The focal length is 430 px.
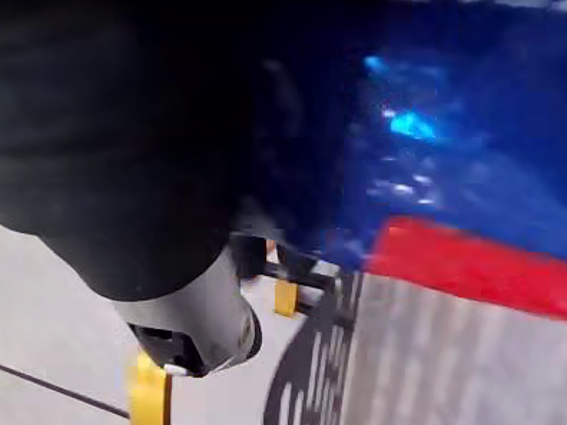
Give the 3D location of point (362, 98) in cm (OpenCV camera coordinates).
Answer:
(1.2, -1.7, 6.7)

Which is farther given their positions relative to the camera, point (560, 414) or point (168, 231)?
point (560, 414)

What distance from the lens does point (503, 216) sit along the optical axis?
66 millimetres

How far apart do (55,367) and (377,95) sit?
0.407 metres

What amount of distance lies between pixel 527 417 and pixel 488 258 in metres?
0.223

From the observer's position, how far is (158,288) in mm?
71

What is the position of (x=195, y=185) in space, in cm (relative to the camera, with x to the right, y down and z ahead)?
(-1.3, -0.4, 6.3)

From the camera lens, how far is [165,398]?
166mm

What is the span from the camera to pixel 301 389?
0.190 metres

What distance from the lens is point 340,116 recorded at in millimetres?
69

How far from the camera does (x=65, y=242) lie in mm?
61

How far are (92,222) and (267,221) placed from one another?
0.032m

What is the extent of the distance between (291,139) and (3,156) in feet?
0.139

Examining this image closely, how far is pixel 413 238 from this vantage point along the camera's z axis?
0.073 meters

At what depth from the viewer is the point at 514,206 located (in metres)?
0.064

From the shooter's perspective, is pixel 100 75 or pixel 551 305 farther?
pixel 551 305

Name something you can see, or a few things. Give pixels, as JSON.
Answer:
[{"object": "red band", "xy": [510, 274]}]

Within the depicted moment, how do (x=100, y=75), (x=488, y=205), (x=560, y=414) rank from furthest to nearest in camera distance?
(x=560, y=414) → (x=488, y=205) → (x=100, y=75)
